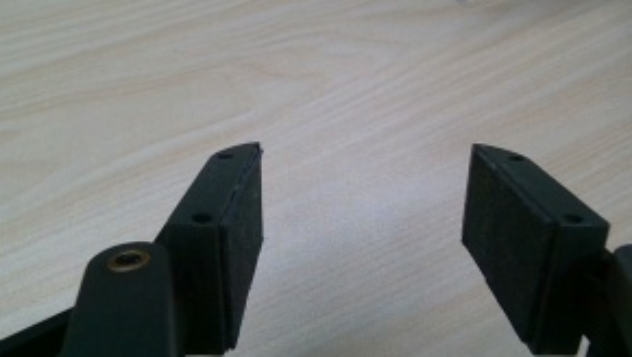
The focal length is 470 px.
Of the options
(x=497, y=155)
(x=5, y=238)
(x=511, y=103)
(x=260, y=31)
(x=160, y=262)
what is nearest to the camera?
(x=160, y=262)

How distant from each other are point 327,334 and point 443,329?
3.4 cm

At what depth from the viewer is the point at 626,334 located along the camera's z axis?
6.1cm

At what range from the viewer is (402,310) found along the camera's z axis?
140mm

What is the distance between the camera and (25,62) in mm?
200

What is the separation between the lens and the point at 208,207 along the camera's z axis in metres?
0.081

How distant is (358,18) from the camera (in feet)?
0.686

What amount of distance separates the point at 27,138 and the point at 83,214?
4.4 cm

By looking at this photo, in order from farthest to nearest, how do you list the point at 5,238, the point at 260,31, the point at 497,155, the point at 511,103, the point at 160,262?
1. the point at 260,31
2. the point at 511,103
3. the point at 5,238
4. the point at 497,155
5. the point at 160,262

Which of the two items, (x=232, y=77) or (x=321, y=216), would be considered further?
(x=232, y=77)

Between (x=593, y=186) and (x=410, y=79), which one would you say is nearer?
(x=593, y=186)

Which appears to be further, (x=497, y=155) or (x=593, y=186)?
(x=593, y=186)

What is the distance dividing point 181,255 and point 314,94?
120 millimetres

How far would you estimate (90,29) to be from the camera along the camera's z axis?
20.9 cm

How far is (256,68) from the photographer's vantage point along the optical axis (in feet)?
0.638

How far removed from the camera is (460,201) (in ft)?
0.523

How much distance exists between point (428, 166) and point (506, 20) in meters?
0.089

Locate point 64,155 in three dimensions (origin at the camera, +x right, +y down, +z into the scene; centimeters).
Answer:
(-9.1, -0.8, 17.4)

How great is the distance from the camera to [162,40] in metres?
0.204

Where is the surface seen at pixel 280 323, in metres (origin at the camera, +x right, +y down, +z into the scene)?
(-0.010, 0.043, 0.139)

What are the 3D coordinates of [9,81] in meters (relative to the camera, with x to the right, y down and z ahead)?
(-0.124, -0.039, 0.194)

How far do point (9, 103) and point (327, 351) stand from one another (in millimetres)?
156

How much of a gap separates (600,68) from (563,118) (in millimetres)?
34
